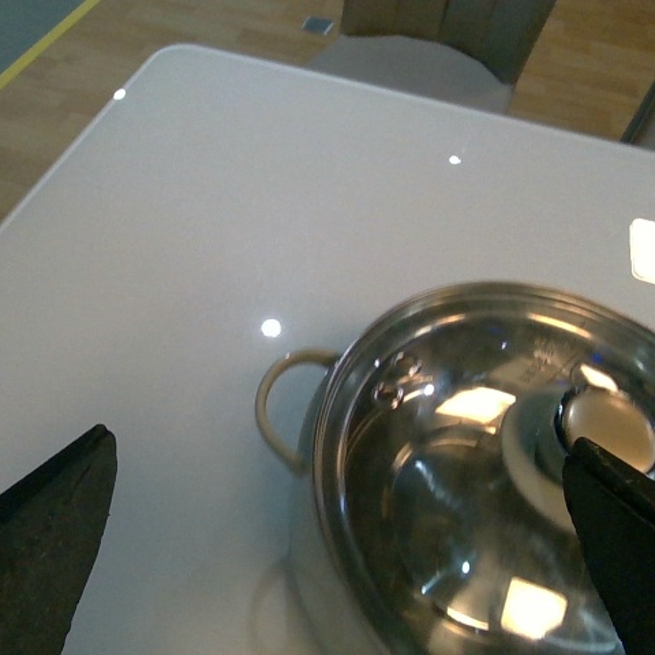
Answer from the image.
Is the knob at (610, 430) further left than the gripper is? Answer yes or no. No.
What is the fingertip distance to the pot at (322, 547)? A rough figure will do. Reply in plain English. Right now, the pot at (322, 547) is 17 cm from the gripper tips.
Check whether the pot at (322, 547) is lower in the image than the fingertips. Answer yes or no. Yes.
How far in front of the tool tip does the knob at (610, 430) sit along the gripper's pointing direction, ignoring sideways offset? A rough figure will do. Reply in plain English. The approach-axis offset between the TCP and the knob at (610, 430) is 9 cm.
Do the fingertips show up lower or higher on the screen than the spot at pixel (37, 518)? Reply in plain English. The fingertips are higher in the image.
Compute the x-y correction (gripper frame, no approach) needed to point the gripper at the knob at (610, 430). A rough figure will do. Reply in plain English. To line the gripper up with the knob at (610, 430) in its own frame, it should move 12 cm right and 7 cm down.
